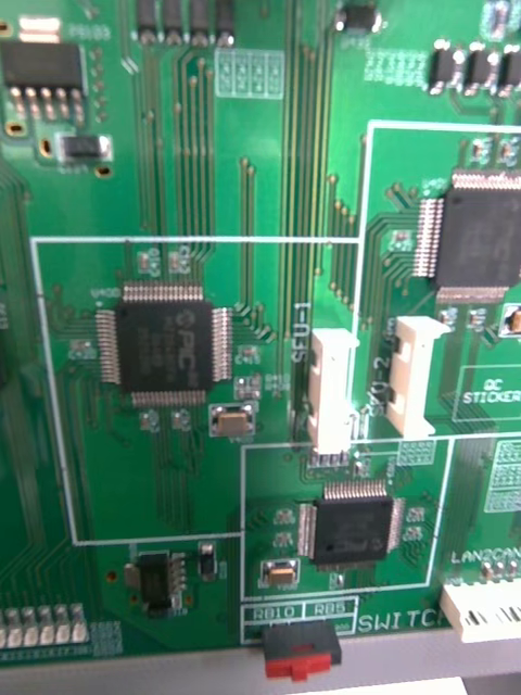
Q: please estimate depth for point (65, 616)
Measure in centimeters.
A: About 5.6 cm from the camera.
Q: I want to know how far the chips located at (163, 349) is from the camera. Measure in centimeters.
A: It's roughly 4.6 cm from the lens.
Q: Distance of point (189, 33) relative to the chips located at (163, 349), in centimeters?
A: Approximately 3.0 cm.
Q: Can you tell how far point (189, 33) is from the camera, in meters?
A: 0.038 m or so.
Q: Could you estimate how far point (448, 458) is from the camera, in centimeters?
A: Around 5.4 cm.
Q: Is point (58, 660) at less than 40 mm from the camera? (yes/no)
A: No.
